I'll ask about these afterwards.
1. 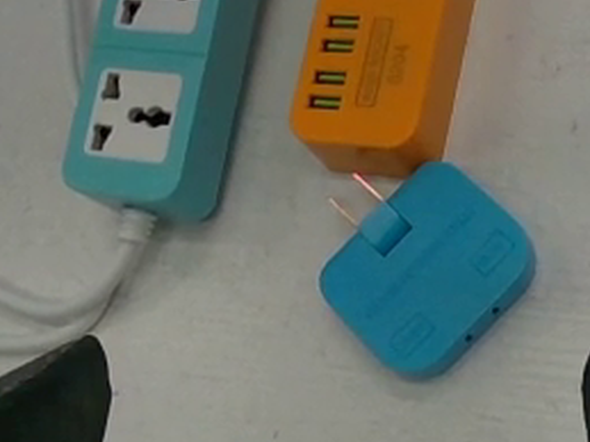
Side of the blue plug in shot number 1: right.
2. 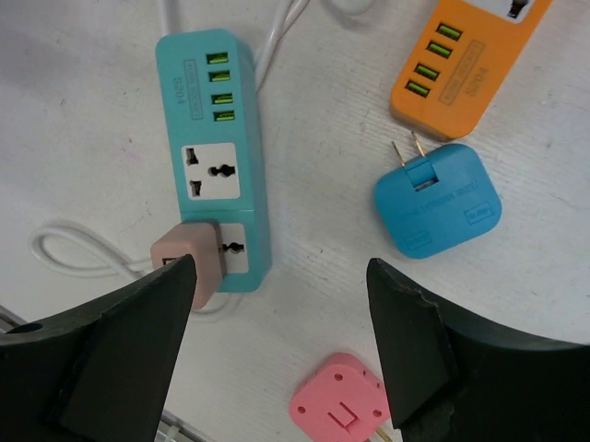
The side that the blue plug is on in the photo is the right.
